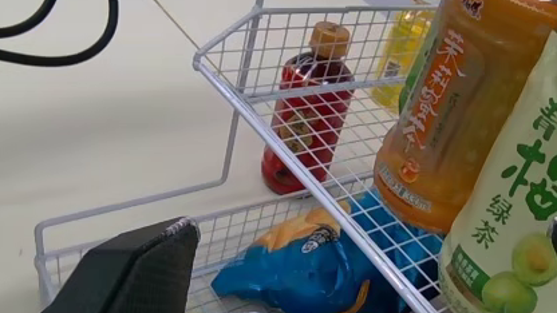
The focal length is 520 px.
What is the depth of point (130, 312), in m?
0.068
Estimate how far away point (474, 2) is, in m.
0.191
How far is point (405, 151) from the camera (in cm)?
23.7
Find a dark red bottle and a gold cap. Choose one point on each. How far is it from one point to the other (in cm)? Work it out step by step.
Dark red bottle: pixel (305, 122), depth ≈ 39.7 cm
Gold cap: pixel (330, 36), depth ≈ 40.6 cm
Offset across the image ≈ 7.0 cm
Depth offset = 40.6 − 39.7 = 0.9 cm
Total distance = √(offset across the image² + depth offset²) = √(7.0² + 0.9²) = 7.1 cm
